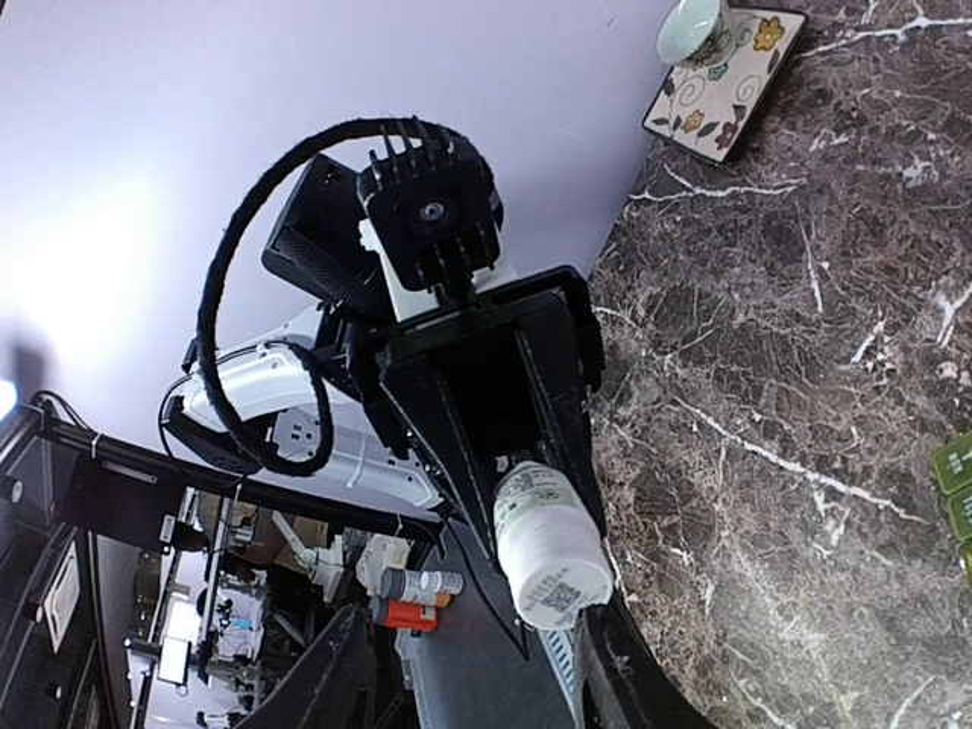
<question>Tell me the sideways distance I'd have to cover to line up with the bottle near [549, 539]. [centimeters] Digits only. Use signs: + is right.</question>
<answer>+1.9</answer>
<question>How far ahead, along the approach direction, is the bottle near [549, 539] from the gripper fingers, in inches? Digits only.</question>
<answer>1.2</answer>
